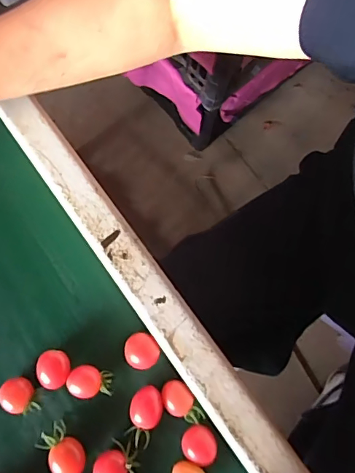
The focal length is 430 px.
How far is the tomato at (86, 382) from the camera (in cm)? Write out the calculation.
Opposite edges: (65, 382), (111, 382)
Physical size ≈ 3.7 cm
Size in the image = 111 - 65 = 46 px
Distance = focal length * physical size / size in the image = 430 * 3.7 / 46 = 34.6 cm
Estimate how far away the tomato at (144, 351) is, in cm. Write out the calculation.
Opposite edges: (142, 332), (142, 370)
Physical size ≈ 3.1 cm
Size in the image = 370 - 332 = 38 px
Distance = focal length * physical size / size in the image = 430 * 3.1 / 38 = 35.1 cm
